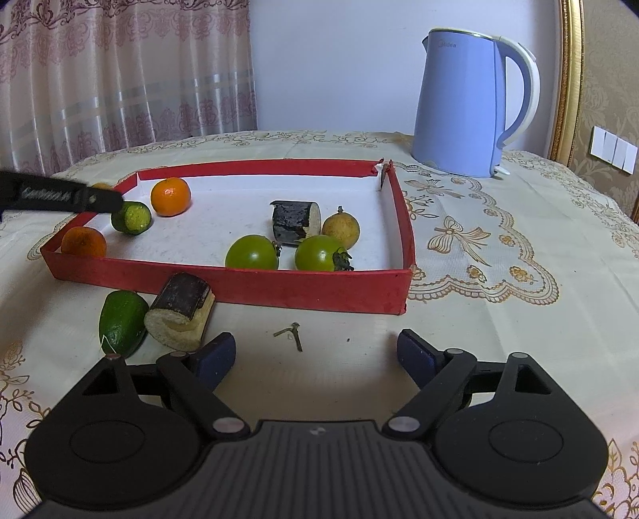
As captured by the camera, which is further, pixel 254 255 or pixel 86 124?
pixel 86 124

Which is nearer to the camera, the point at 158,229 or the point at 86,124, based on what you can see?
the point at 158,229

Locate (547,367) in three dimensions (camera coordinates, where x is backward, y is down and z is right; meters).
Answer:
(-0.135, 0.062, 0.142)

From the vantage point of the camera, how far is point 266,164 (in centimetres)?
31.7

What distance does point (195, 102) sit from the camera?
1035 mm

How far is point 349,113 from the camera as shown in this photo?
1055 millimetres

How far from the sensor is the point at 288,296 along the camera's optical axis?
0.569ft

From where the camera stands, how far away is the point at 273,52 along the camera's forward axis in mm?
1037

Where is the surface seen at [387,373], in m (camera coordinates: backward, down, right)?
(-0.145, 0.056, 0.037)

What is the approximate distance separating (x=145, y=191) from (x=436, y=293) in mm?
362

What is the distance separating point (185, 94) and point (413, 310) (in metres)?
1.210

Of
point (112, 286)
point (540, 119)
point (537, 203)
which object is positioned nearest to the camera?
point (112, 286)

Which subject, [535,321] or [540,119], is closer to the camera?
[535,321]

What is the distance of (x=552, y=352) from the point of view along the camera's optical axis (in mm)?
142

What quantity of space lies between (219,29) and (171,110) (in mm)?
444

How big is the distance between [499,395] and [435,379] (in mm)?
19

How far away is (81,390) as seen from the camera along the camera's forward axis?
0.058 metres

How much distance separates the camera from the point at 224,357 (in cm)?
11.6

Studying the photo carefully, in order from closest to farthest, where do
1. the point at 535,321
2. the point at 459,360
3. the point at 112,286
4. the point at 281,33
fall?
1. the point at 459,360
2. the point at 535,321
3. the point at 112,286
4. the point at 281,33

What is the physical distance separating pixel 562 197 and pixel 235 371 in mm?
520

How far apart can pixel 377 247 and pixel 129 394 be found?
20.5cm

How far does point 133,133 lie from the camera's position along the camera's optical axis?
0.875 metres

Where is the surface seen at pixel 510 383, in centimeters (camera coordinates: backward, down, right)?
(-6.5, 3.2, 5.3)
